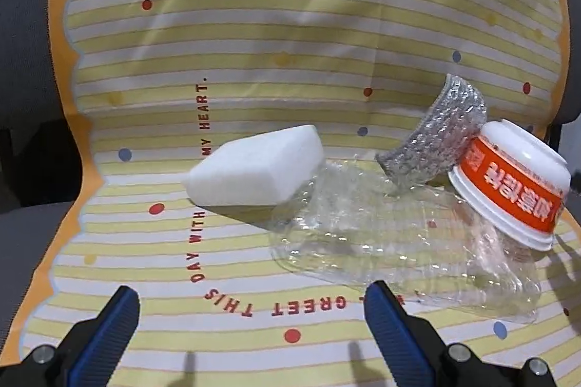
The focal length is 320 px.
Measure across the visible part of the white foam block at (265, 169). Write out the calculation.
Physical span ≈ 12.0 cm
Edges: (186, 186), (324, 157)
Span in pixels = √((324 − 186)² + (186 − 157)²) = 141 px
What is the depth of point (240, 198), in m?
0.241
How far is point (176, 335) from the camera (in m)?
0.185
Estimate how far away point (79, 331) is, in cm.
7.9
